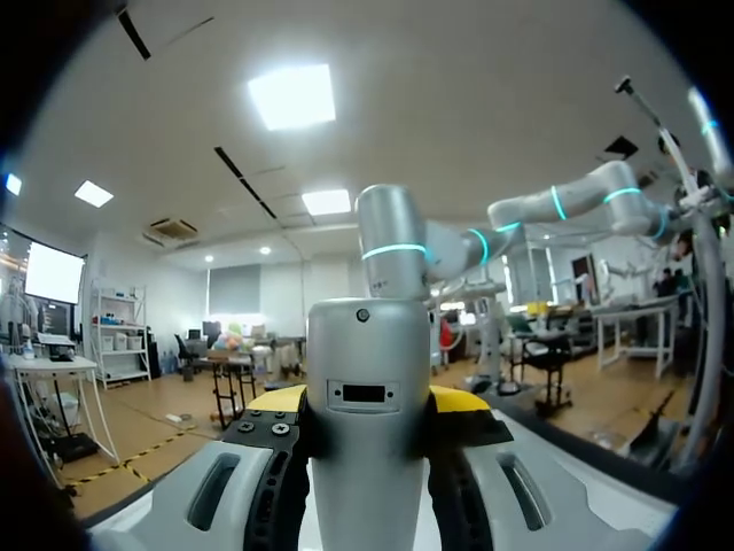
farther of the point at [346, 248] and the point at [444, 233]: point at [346, 248]
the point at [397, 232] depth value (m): 0.34
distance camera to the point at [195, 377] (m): 3.58
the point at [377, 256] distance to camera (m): 0.34
